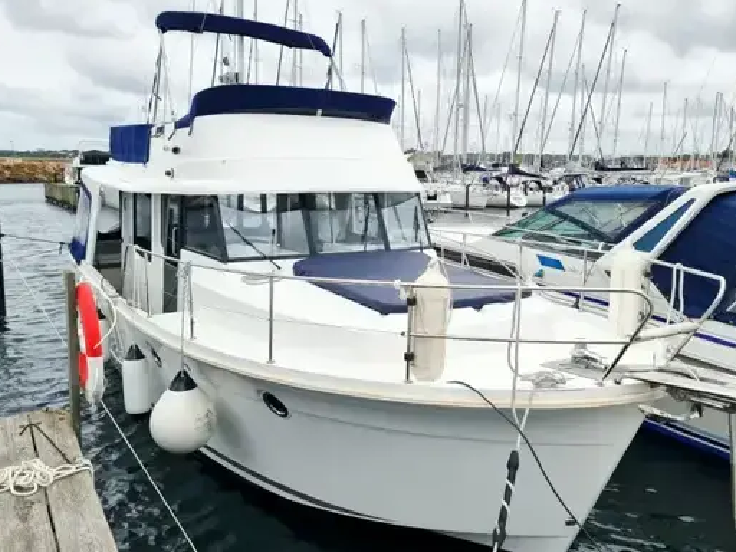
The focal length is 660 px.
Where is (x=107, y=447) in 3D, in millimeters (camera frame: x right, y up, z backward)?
(-2962, -1949, -7670)

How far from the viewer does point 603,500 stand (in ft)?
21.8

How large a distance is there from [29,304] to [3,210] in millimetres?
33689

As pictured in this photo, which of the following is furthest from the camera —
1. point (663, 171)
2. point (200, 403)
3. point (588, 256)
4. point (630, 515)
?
point (663, 171)

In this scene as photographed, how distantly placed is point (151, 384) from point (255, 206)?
6.86 ft

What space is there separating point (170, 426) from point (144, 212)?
3.47 m

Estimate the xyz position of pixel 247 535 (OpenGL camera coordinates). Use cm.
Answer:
(-103, -222, -576)

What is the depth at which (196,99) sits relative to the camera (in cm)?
698

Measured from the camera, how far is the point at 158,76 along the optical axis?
29.8ft

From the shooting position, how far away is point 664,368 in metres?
4.29

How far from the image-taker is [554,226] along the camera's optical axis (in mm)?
10601

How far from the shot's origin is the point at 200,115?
7084mm

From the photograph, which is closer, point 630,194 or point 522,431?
point 522,431

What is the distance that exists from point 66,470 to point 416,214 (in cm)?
429

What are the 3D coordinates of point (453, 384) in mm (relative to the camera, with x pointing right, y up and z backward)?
(553, -698, -4234)

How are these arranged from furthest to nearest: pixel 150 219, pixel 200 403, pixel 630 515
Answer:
pixel 150 219, pixel 630 515, pixel 200 403

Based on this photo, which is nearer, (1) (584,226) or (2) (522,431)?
(2) (522,431)

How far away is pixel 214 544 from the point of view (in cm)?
571

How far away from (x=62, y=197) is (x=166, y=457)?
46219mm

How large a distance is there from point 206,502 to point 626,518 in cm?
403

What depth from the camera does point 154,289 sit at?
7516 mm

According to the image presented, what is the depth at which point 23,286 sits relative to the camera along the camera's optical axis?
1730 cm
